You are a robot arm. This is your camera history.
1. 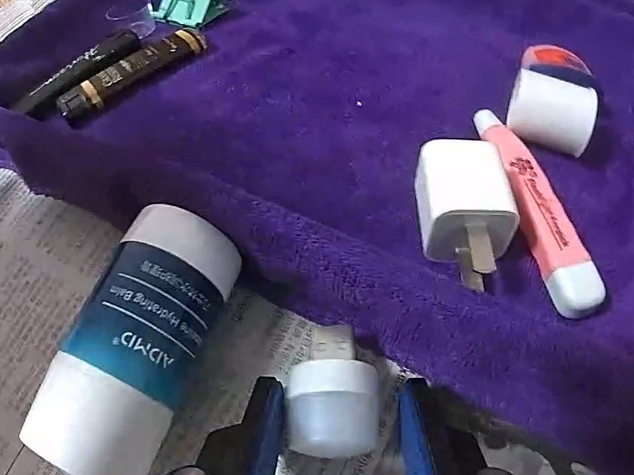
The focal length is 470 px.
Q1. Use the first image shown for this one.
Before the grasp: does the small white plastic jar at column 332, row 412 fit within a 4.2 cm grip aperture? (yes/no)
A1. Yes

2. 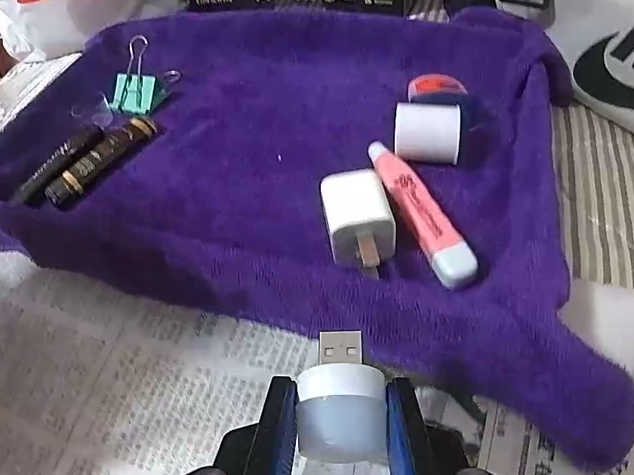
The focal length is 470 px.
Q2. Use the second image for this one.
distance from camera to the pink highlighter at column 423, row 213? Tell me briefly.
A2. Looks like 19.4 cm.

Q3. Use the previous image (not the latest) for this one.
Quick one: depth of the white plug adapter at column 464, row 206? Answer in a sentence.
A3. The white plug adapter at column 464, row 206 sits about 12.1 cm away.

